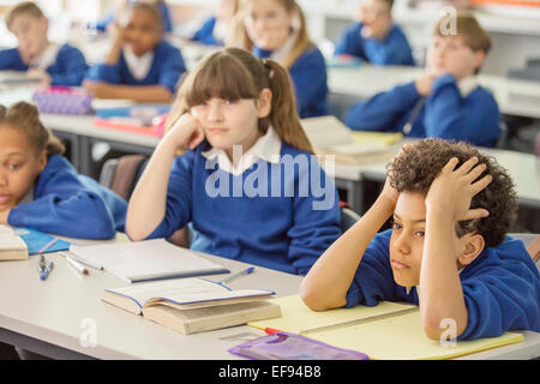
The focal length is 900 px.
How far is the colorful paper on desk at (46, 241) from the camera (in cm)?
213.5
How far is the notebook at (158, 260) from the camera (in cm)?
197.3
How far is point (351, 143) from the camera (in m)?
3.234
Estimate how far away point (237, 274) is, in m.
1.929
